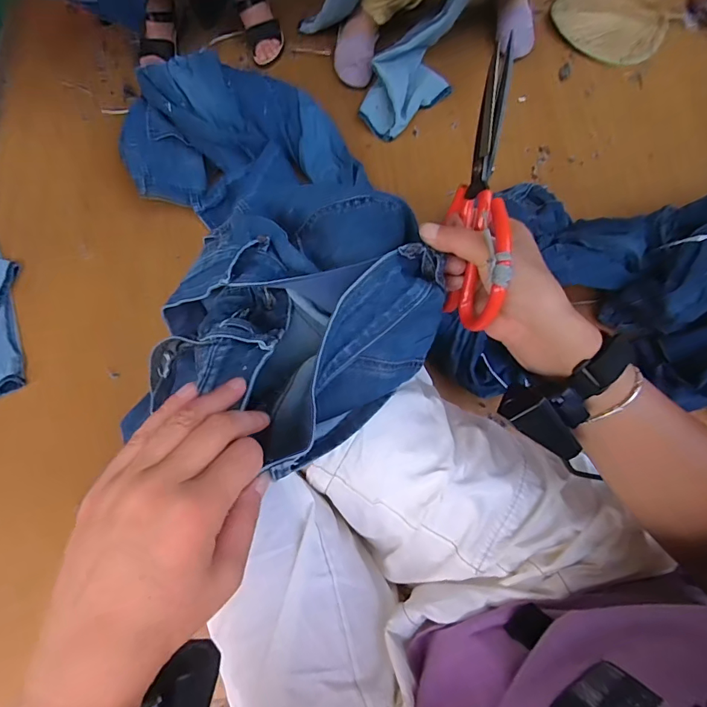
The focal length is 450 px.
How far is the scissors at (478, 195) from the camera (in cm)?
35.1
